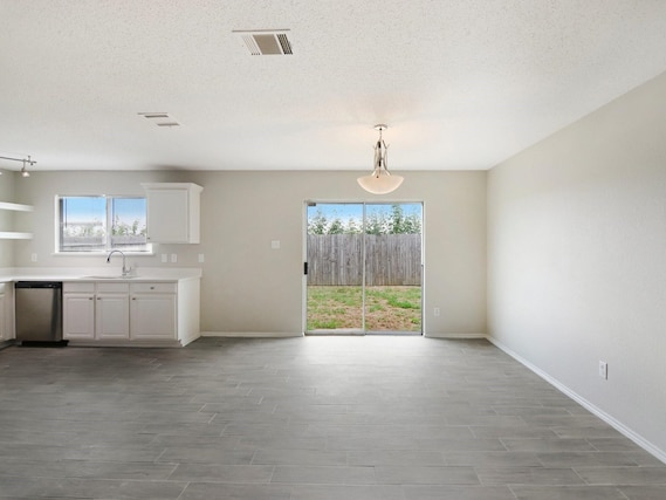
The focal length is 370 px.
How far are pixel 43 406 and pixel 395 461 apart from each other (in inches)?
113

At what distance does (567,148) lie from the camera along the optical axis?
10.7 feet

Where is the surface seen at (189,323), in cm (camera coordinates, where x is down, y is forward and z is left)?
(100, 507, 195)

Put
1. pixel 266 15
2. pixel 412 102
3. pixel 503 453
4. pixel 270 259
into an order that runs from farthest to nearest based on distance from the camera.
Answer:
pixel 270 259, pixel 412 102, pixel 503 453, pixel 266 15

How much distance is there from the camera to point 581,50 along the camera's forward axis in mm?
2000

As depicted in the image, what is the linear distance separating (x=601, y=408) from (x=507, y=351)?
170 centimetres

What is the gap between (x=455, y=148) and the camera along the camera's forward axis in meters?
4.04

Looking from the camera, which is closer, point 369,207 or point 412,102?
point 412,102

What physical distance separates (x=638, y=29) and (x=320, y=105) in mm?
1958

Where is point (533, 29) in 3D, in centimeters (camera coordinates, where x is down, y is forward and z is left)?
(-112, 183, -102)

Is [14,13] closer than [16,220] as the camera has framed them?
Yes

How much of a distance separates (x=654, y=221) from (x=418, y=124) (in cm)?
188

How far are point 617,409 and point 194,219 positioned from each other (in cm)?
507

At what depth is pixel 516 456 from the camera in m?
2.25

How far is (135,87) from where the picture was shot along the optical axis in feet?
8.57

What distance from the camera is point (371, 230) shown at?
551 centimetres

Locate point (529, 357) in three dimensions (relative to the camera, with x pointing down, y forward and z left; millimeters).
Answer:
(1173, 3914, -2144)

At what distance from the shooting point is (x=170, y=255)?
5.43 meters

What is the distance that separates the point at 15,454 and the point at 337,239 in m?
4.03

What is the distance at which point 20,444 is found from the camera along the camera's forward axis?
8.21 ft

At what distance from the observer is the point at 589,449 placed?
232 centimetres

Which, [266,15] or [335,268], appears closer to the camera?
[266,15]

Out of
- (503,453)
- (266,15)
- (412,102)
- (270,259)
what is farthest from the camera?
(270,259)
